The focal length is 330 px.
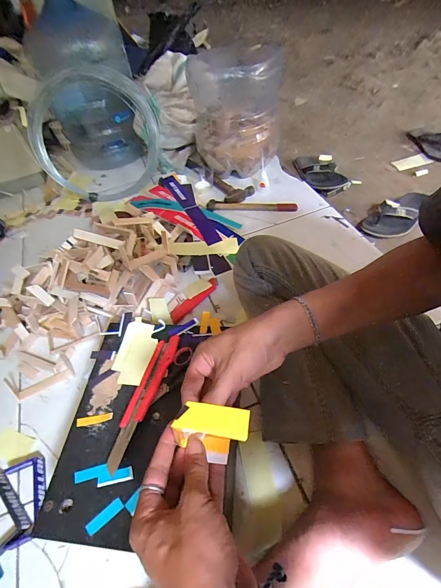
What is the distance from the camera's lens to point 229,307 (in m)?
0.682

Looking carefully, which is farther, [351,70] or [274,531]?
[351,70]

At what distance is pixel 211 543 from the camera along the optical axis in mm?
214

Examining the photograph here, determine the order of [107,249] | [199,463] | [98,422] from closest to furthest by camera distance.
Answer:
[199,463]
[98,422]
[107,249]

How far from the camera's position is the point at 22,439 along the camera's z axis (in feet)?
1.790

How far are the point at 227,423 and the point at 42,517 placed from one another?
0.290 metres

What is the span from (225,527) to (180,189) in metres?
0.841

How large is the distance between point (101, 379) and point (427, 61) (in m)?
2.314

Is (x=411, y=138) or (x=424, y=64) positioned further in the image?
(x=424, y=64)

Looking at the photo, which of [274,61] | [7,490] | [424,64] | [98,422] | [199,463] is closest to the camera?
[199,463]

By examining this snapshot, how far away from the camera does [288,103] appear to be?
1654mm

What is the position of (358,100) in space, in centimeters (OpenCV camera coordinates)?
(68.3, -95.7, 161.6)

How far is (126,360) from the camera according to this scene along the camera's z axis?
0.471 m

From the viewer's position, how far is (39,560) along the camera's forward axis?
44.4 cm

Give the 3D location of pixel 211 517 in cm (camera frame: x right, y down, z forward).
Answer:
(-0.6, 15.6, 22.9)

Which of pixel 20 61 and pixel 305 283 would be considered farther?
pixel 20 61

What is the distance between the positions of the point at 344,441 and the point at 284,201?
2.051 feet

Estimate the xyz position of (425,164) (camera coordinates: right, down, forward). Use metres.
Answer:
(0.756, -0.477, 1.206)

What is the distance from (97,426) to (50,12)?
955 mm

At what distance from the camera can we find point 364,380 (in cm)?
48.0

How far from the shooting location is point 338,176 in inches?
42.61

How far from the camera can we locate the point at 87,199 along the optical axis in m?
0.926

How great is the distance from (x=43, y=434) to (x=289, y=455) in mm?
406
